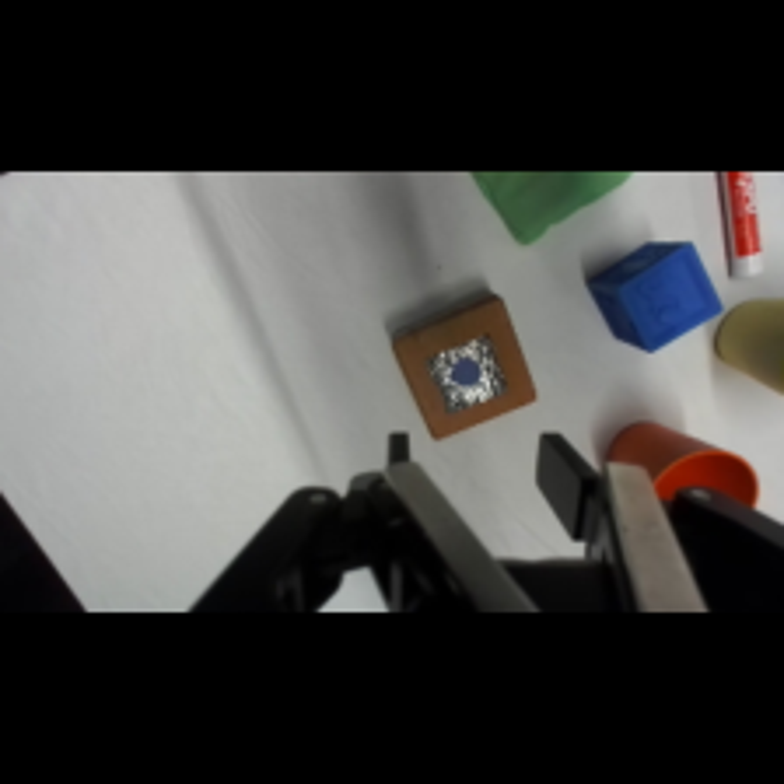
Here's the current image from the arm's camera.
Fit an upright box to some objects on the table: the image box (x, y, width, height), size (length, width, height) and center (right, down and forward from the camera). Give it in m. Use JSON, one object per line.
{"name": "blue cube", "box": [588, 242, 136, 112], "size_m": [0.064, 0.063, 0.049], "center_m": [0.192, -0.073, 0.322]}

